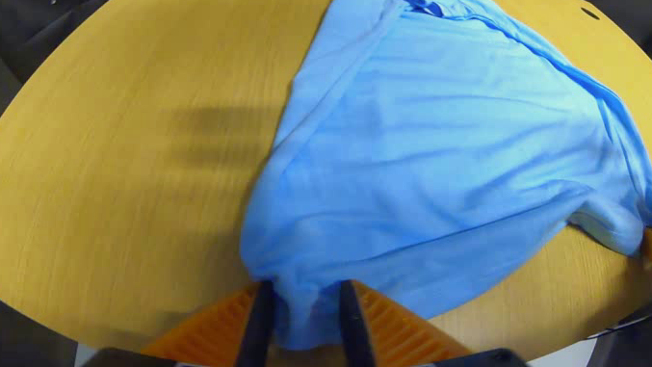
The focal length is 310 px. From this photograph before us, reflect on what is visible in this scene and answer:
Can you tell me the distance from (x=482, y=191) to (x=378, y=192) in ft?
0.215

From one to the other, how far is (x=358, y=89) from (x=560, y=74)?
24.5cm

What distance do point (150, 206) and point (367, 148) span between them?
0.444 ft

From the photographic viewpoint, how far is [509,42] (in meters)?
0.266

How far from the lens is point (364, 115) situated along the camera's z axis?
7.71 inches

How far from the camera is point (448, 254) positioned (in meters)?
0.148

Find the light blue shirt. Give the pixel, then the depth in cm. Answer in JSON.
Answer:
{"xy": [425, 144], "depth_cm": 18.5}

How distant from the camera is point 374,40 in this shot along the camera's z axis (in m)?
0.236

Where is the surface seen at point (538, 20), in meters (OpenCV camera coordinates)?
(0.345, -0.277, 0.333)

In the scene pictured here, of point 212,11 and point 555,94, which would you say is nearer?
point 555,94

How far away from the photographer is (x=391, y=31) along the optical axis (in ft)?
0.829

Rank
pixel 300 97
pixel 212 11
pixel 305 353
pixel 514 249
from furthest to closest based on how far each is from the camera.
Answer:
1. pixel 212 11
2. pixel 300 97
3. pixel 514 249
4. pixel 305 353

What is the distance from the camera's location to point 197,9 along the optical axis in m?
0.281

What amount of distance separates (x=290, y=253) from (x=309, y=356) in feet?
0.196

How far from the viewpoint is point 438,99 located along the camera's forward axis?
0.208 meters

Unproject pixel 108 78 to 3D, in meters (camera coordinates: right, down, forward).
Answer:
(-0.199, -0.105, 0.215)

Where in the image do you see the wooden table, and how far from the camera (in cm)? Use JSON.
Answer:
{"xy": [109, 170], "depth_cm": 17.0}

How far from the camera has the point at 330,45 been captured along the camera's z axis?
23.6 cm

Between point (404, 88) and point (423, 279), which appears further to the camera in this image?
point (404, 88)
